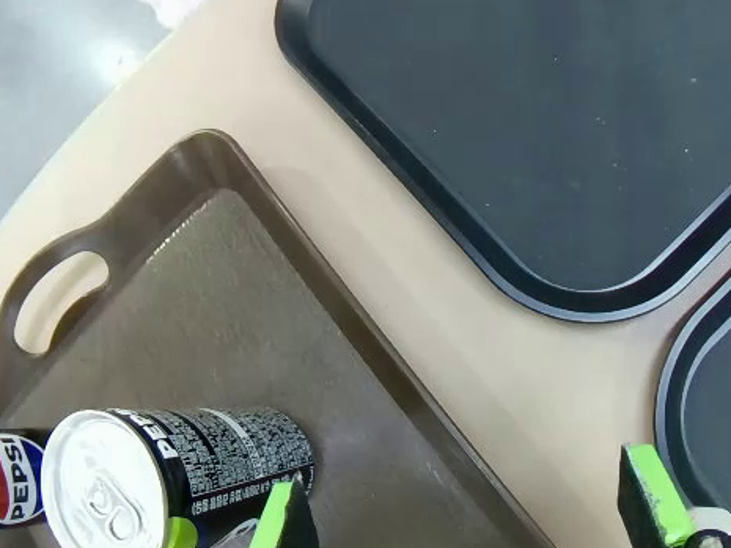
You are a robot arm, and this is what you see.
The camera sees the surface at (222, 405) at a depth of 26.9 centimetres.
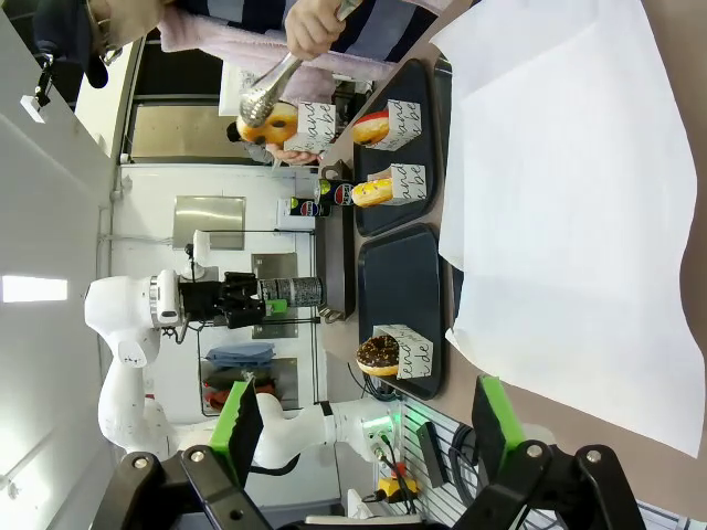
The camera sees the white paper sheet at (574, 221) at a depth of 31.2 centimetres.
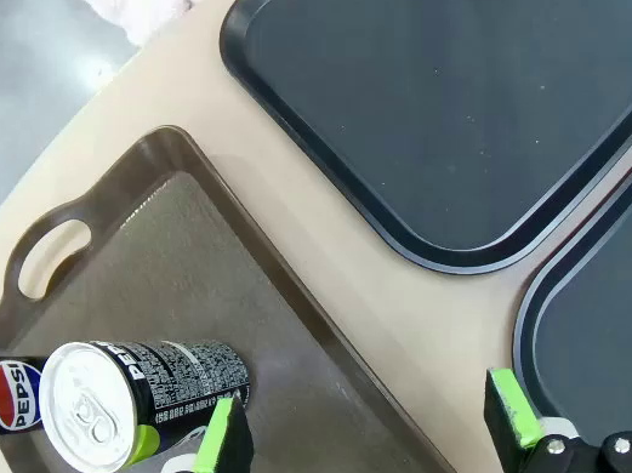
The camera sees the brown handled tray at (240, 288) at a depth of 26.1 centimetres.
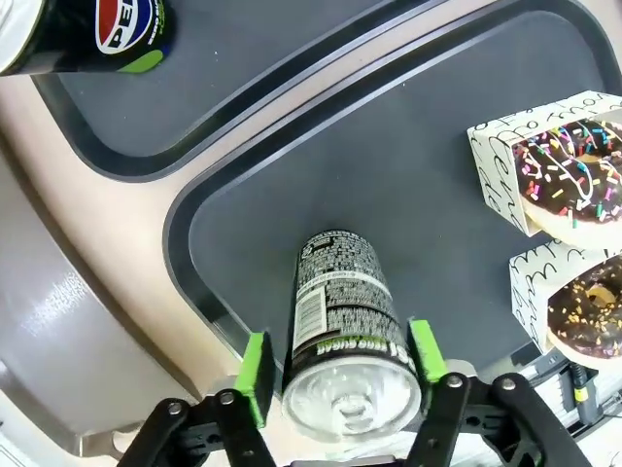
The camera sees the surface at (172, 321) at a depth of 25.2 centimetres.
